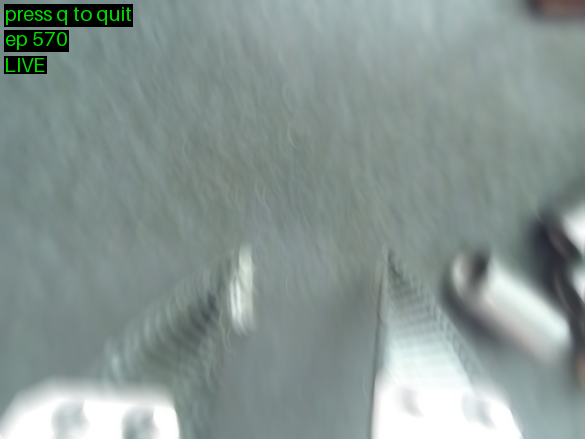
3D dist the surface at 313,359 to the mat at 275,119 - 7.7 cm
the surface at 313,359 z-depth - 13.5 cm
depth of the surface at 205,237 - 12.6 cm
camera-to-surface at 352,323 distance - 13.2 cm
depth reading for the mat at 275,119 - 11.8 cm
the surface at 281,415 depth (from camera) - 14.2 cm
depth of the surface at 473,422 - 6.9 cm
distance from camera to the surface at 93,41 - 11.1 cm
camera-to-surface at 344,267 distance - 12.7 cm
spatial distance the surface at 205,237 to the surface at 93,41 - 6.1 cm
